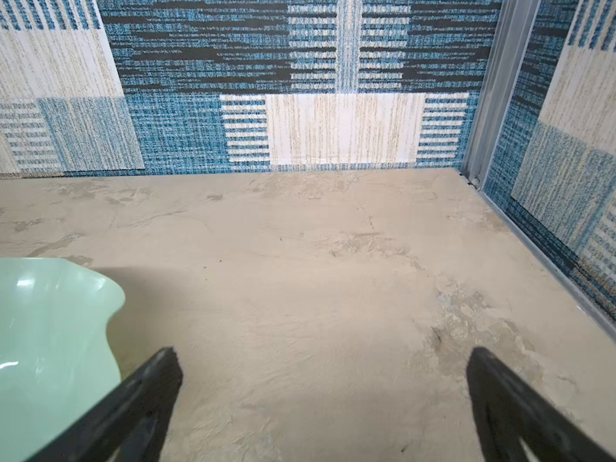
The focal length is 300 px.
### how far to the pale green fruit bowl at (11,361) from the fingertips
25.2cm

